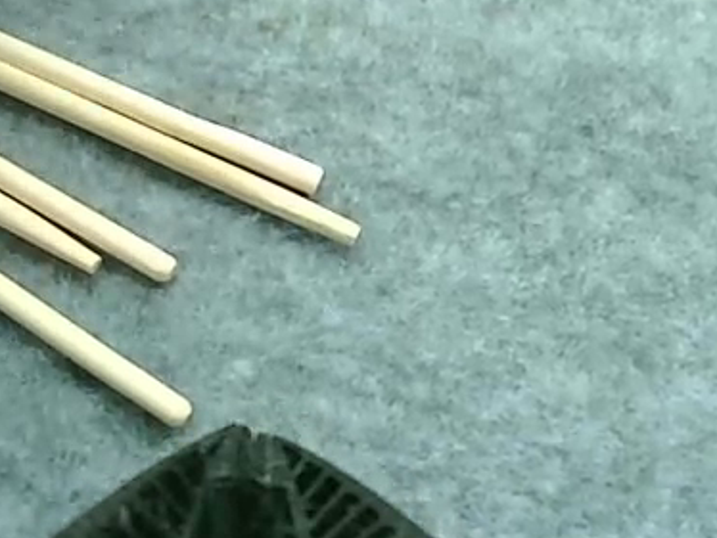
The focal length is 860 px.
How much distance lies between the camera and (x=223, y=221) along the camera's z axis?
173 mm

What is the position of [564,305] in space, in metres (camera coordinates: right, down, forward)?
(0.042, 0.007, 0.178)

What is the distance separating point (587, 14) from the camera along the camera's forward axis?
0.199 metres

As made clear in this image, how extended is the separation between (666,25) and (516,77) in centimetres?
3.8

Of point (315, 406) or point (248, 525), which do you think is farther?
point (315, 406)

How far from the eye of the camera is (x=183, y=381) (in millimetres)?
162

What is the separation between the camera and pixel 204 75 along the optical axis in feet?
0.596

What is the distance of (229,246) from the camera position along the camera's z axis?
17.1 cm

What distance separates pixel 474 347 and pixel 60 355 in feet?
0.263

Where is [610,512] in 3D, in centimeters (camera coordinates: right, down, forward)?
(4.8, 4.6, 16.7)

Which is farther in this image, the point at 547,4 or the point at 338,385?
the point at 547,4

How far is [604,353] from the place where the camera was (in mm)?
176

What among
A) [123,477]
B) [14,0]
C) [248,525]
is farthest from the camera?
[14,0]

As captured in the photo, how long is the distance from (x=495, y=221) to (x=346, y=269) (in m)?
0.033

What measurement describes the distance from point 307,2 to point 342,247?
0.057 meters

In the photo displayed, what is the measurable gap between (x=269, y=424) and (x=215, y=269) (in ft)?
0.106

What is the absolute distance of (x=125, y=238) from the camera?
0.165m

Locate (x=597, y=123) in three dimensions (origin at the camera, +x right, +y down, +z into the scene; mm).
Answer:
(51, -31, 191)

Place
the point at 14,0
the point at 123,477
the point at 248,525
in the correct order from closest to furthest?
the point at 248,525 < the point at 123,477 < the point at 14,0

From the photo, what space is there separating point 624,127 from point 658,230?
24mm

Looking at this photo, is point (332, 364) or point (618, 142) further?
point (618, 142)

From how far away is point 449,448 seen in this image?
0.166 metres

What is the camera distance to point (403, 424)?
166 millimetres
